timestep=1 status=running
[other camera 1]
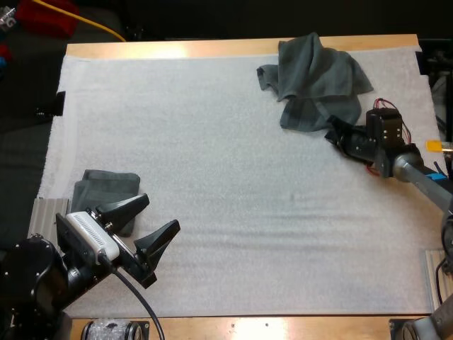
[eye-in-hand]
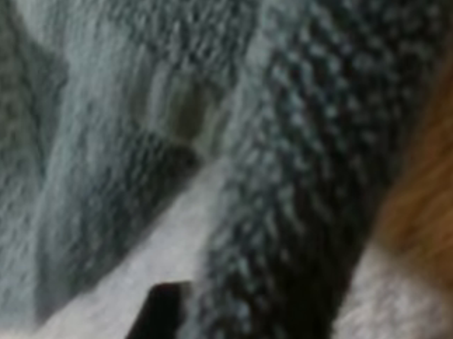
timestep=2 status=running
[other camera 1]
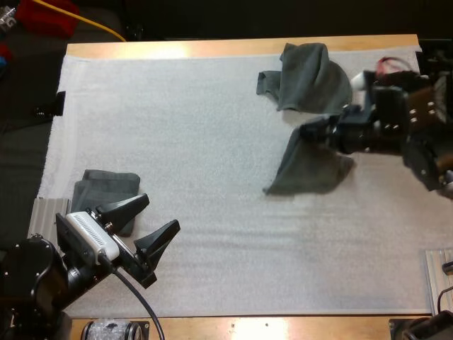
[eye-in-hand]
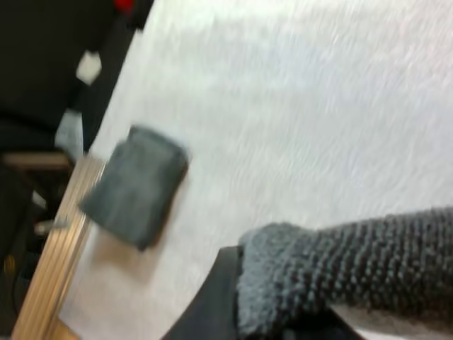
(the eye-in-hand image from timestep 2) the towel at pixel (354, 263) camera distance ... 9 cm
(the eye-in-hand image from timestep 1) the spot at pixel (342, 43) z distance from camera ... 8 cm
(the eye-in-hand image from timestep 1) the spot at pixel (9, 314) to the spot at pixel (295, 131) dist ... 11 cm
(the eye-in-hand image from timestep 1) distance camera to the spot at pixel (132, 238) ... 14 cm
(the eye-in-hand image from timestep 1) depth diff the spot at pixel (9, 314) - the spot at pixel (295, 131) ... 9 cm
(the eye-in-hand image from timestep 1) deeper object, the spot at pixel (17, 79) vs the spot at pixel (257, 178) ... the spot at pixel (17, 79)
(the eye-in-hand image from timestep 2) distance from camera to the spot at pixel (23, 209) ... 122 cm
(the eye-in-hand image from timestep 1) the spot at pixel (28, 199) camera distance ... 16 cm
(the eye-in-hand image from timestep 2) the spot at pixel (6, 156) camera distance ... 105 cm
